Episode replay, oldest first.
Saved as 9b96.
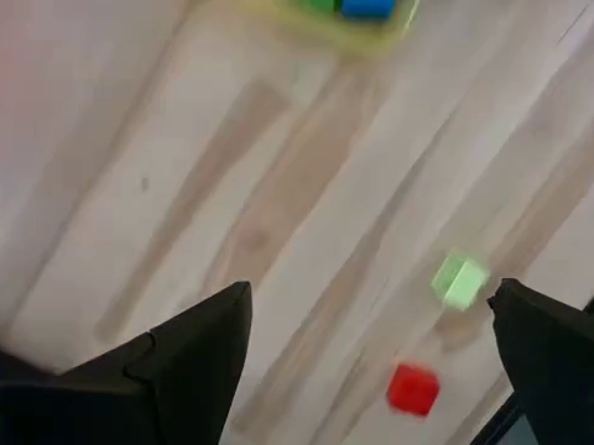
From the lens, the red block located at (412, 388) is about 303 mm away.
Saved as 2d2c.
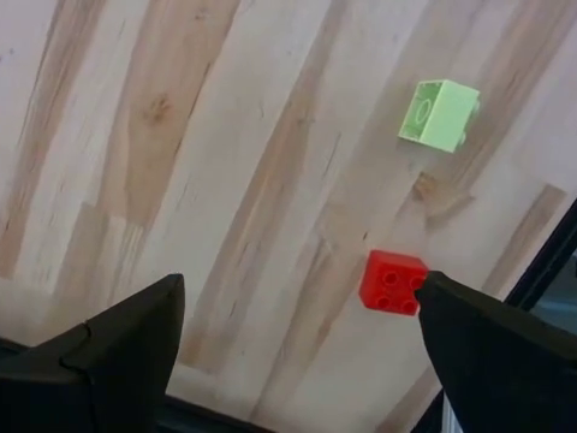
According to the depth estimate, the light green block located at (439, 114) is 196 mm from the camera.
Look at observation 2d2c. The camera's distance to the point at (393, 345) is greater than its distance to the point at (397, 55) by 53 mm.
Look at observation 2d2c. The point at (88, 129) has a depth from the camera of 213 mm.
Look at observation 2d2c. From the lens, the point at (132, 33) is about 201 mm away.
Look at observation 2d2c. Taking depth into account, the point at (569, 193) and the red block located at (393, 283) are 123 mm apart.
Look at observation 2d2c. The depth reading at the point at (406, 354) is 272 mm.
